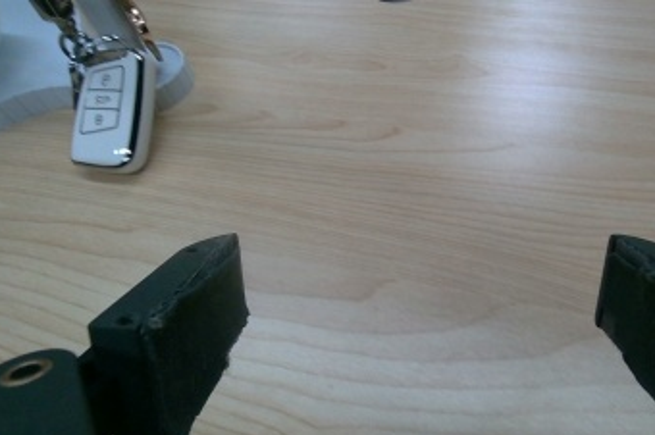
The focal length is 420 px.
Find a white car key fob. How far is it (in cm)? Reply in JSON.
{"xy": [116, 99], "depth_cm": 22.3}
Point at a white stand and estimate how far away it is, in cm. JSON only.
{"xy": [26, 91], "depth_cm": 26.0}
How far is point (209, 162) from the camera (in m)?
0.237
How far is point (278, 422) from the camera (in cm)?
15.9
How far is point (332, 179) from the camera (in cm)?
22.5
